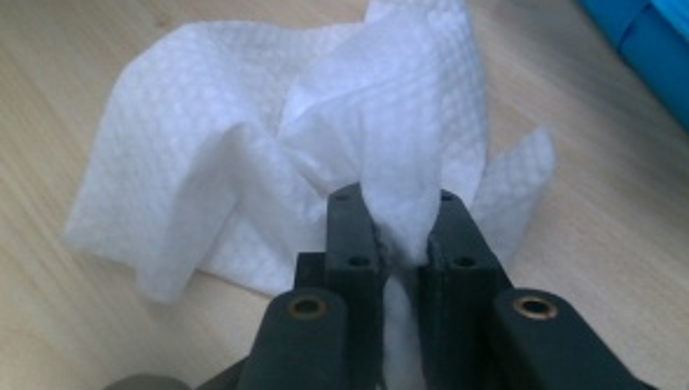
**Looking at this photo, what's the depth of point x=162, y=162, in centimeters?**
roughly 9.2 cm

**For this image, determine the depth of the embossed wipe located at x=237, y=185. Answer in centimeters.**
roughly 9.8 cm

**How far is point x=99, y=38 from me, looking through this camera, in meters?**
roughly 0.161 m

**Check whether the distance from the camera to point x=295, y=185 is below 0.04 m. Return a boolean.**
false

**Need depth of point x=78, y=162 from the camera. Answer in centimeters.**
roughly 13.8 cm

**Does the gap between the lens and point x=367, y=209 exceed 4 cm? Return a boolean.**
true

